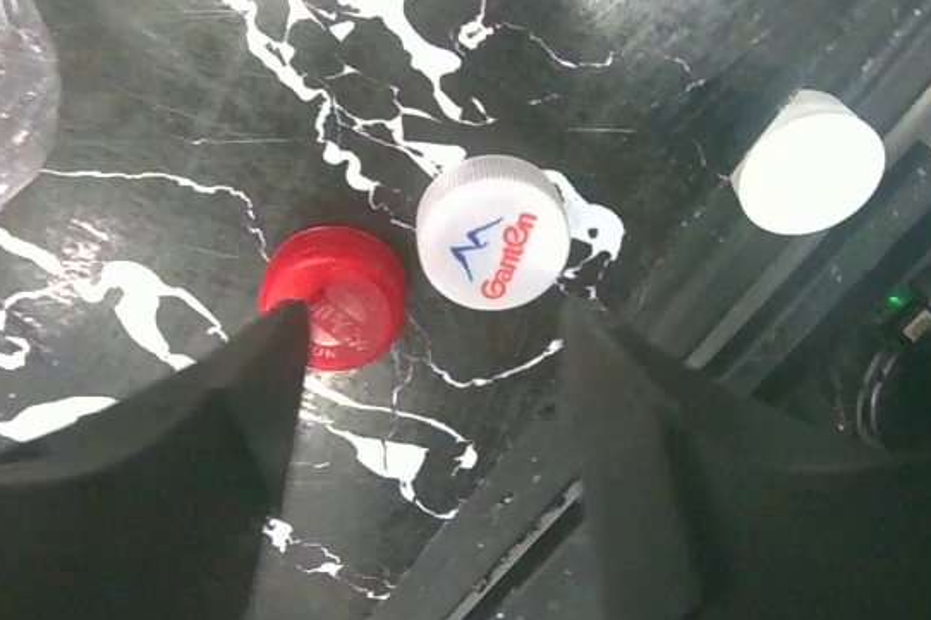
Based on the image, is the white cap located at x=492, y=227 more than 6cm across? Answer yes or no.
no

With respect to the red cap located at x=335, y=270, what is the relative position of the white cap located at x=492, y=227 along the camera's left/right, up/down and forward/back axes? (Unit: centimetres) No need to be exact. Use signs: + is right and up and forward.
3, 1, 0

